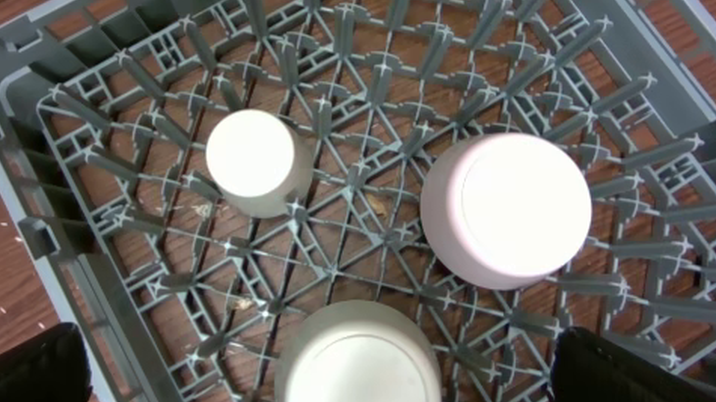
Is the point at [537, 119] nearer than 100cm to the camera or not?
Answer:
yes
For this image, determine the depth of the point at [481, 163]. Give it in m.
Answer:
0.342m
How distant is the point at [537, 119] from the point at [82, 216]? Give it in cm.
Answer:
40.1cm
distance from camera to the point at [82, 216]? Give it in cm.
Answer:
40.0cm
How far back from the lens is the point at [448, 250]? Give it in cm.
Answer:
36.0cm
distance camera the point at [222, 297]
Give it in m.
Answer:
0.402m
